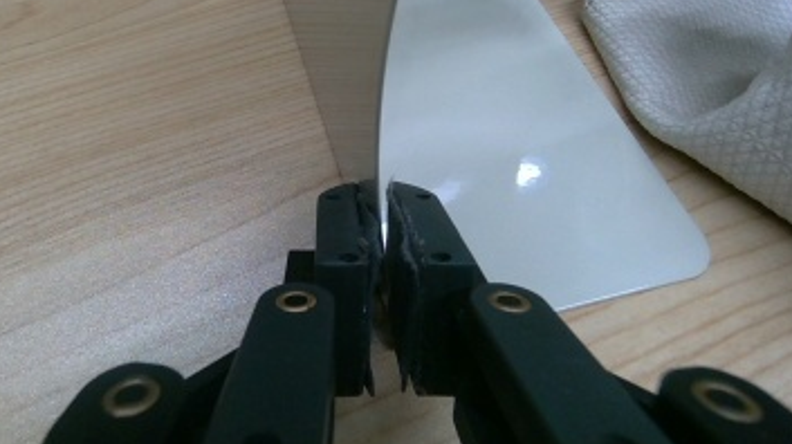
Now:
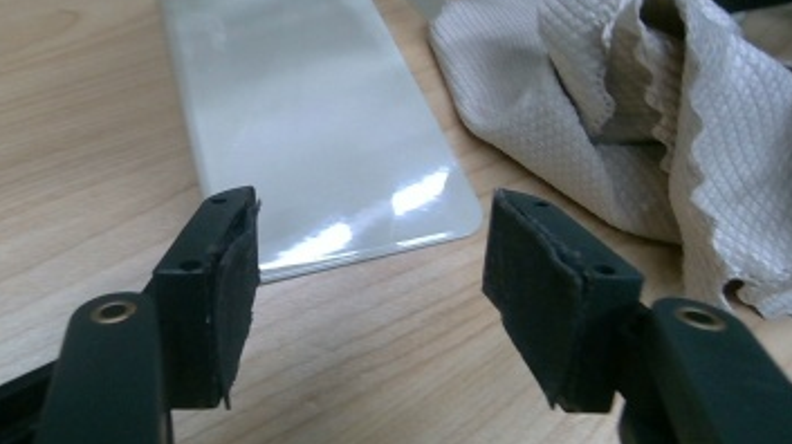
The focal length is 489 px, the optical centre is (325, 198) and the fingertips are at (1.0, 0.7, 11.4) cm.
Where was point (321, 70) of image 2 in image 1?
[465, 55]
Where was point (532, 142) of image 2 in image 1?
[762, 151]
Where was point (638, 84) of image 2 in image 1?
out of view
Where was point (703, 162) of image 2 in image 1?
out of view
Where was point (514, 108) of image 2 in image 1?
[740, 105]
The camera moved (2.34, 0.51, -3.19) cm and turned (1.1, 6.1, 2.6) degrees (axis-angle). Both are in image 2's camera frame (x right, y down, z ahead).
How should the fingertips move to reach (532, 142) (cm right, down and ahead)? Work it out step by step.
Match in image 1: (762, 151)
Lens distortion: small
With the camera's turn undone = (762, 151) rotated by (-1.1, -6.1, -2.6) degrees = (673, 147)
Parallax in x = 673 - 532 = 141 px
Pixels from centre = 673 - 325 = 348 px
Depth = (focal length * move right - pixels from centre * move ahead) / parallax = (489 * 2.34 - 348 * (-3.19)) / 141 = (1144.26 - (-1110.12)) / 141 = 2254.38 / 141 = 16.0 cm
Right of the camera = (x - centre x) * depth / focal length = (532 - 325) * 16.0 / 489 = 6.8 cm
Down from the camera = (y - centre y) * depth / focal length = (142 - 198) * 16.0 / 489 = -1.8 cm
Offset = (right, down, depth) - fingertips = (6.8, -1.8, 16.0) - (1.0, 0.7, 11.4) = (5.8, -2.5, 4.6) cm
If I closed now, would that point be between the fingertips? no
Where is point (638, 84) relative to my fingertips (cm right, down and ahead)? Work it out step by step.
Match in image 1: out of view, so can't triangulate
Depth by eye ≈ 15.0 cm
Right of the camera = (x - centre x) * depth / focal length = (638 - 325) * 15.0 / 489 = 9.6 cm
Down from the camera = (y - centre y) * depth / focal length = (84 - 198) * 15.0 / 489 = -3.5 cm
Offset = (right, down, depth) - fingertips = (9.6, -3.5, 15.0) - (1.0, 0.7, 11.4) = (8.6, -4.2, 3.6) cm
If I closed now, would that point be between the fingertips? no
